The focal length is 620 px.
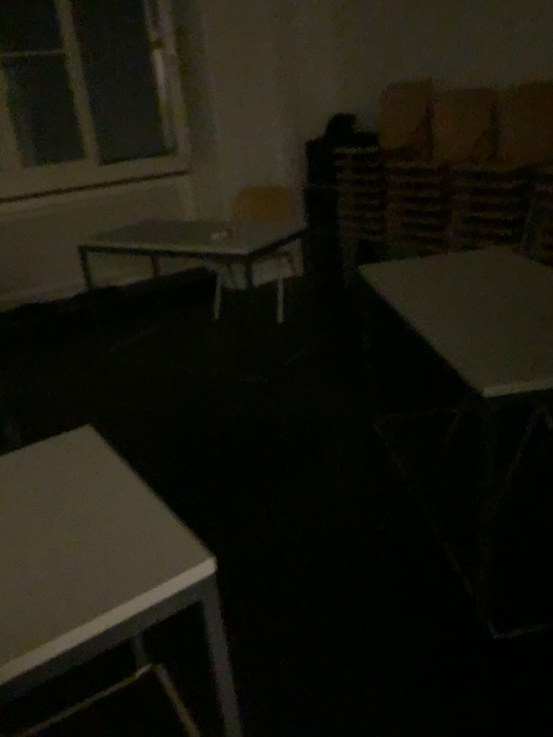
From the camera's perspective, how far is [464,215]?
11.7 ft

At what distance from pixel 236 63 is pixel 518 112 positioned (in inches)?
79.2

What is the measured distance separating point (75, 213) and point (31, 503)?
380 centimetres

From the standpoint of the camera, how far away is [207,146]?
4.67 meters

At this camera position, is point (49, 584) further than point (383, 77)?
No

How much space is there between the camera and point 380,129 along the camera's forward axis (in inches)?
179

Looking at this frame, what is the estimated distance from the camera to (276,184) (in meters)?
4.83

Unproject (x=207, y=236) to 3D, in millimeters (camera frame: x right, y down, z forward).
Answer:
(-379, -695, 3471)

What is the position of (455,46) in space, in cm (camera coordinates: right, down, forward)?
(113, -198, 391)

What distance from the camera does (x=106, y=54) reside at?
446 centimetres

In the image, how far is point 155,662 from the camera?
1.58 metres

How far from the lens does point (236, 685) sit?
62.8 inches

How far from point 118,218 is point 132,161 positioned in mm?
447

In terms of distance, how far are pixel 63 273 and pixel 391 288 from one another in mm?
3149

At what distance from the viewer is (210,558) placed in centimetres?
102

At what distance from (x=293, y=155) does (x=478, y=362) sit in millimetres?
3754

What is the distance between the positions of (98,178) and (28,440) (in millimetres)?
2377

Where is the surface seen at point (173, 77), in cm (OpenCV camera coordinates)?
(-76, -209, 459)

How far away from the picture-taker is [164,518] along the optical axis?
1.08 meters
